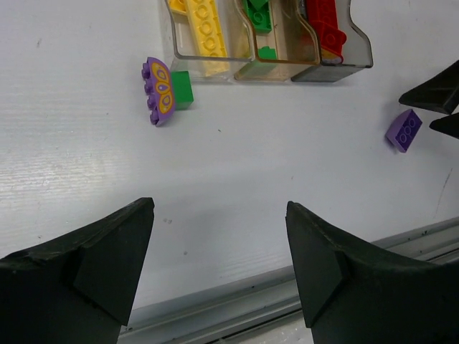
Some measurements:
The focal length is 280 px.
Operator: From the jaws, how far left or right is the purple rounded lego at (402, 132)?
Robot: Around 25.8 cm right.
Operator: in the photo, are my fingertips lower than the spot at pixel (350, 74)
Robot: Yes.
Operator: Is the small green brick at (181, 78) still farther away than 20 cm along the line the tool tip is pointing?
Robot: no
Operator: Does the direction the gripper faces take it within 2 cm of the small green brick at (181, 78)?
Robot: no
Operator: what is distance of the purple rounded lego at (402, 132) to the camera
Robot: Roughly 41.0 cm.
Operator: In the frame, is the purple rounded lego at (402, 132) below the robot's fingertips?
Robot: No.
